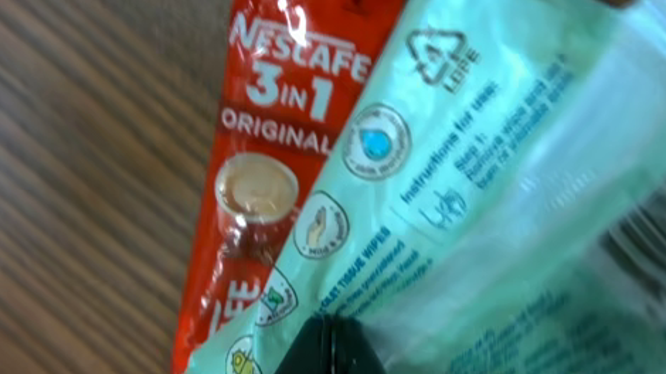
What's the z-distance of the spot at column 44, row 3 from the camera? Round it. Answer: Around 12 cm.
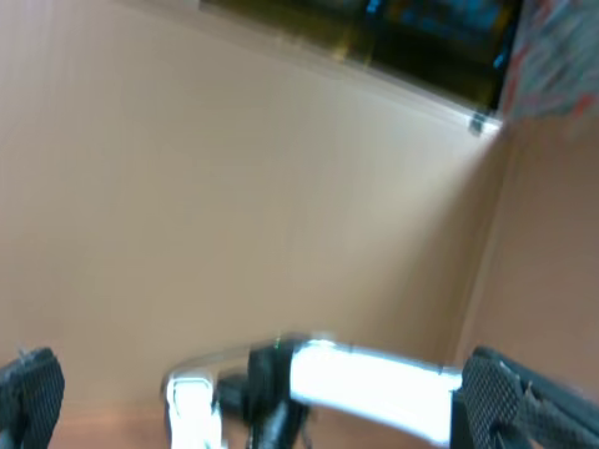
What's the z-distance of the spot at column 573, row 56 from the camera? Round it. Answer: Around 253 cm.
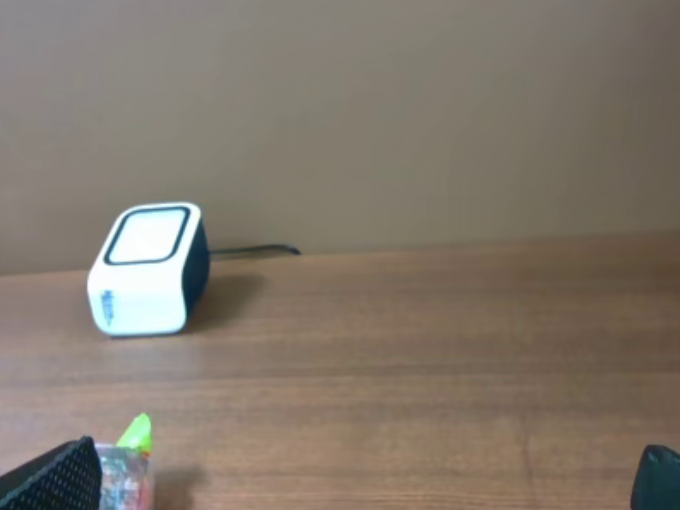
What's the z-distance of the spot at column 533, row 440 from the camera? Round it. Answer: Around 34 cm.
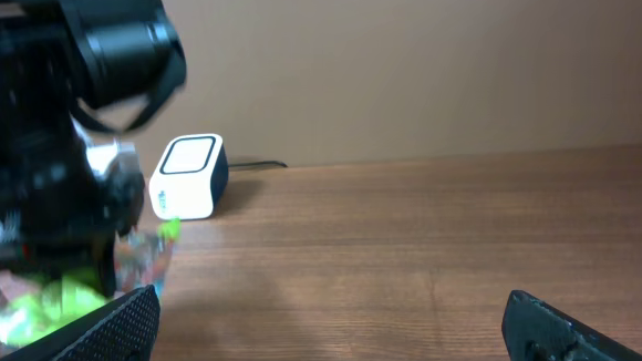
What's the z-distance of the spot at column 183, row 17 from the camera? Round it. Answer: Around 54 cm.
